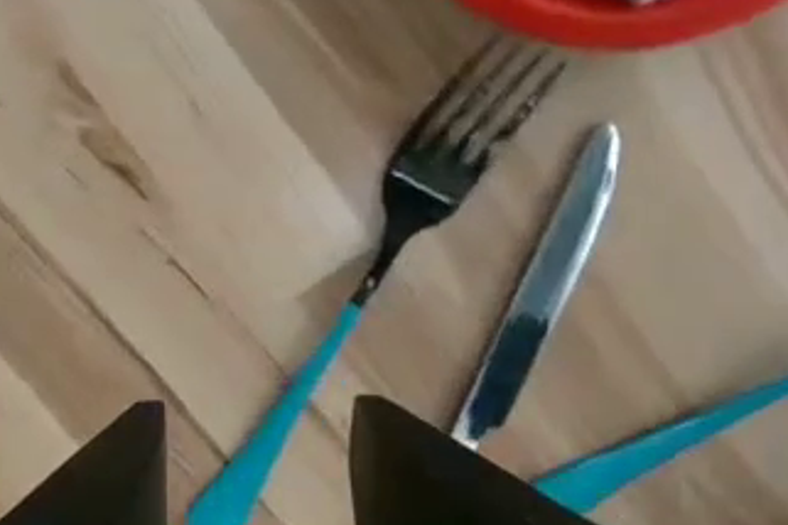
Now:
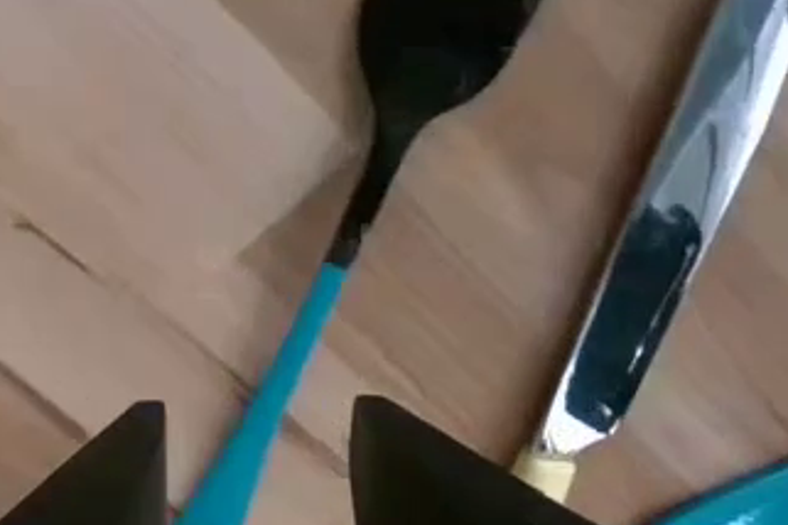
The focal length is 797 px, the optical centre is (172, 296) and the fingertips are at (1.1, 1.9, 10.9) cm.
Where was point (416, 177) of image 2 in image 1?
[404, 263]
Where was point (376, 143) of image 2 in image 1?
[385, 242]
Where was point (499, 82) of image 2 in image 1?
[453, 218]
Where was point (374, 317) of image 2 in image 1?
[369, 343]
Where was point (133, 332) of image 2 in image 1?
[223, 335]
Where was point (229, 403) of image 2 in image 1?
[273, 389]
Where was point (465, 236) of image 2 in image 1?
[426, 301]
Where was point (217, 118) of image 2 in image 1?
[298, 217]
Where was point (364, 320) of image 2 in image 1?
[363, 343]
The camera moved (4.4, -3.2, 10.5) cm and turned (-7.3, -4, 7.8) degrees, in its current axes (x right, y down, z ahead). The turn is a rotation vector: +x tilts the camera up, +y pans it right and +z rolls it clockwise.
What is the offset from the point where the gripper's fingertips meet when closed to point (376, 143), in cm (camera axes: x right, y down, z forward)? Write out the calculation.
Same point in image 1: (385, 242)
Lens distortion: small
Corrected for the turn = (385, 242) rotated by (7.3, 4, -7.8) degrees = (434, 103)
Shift in x = 434 - 376 = 58 px
Pixels from centre = 434 - 172 = 262 px
Depth = (focal length * move right - pixels from centre * move ahead) / shift = (797 * 4.4 - 262 * 10.5) / 58 = (3506.8 - 2751) / 58 = 755.8 / 58 = 13.0 cm
Right of the camera = (x - centre x) * depth / focal length = (376 - 172) * 13.0 / 797 = 3.3 cm
Down from the camera = (y - centre y) * depth / focal length = (143 - 296) * 13.0 / 797 = -2.5 cm
Offset = (right, down, depth) - fingertips = (3.3, -2.5, 13.0) - (1.1, 1.9, 10.9) = (2.2, -4.4, 2.1) cm
Is that point where the fingertips would close? no
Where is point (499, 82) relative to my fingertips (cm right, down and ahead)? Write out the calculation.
Same point in image 1: (453, 218)
Lens distortion: small, but the shift is too small to rely on once the turn is undone
Estimated depth: about 13.2 cm
Right of the camera = (x - centre x) * depth / focal length = (499 - 172) * 13.2 / 797 = 5.4 cm
Down from the camera = (y - centre y) * depth / focal length = (82 - 296) * 13.2 / 797 = -3.5 cm
Offset = (right, down, depth) - fingertips = (5.4, -3.5, 13.2) - (1.1, 1.9, 10.9) = (4.3, -5.4, 2.3) cm
Is that point where the fingertips would close? no
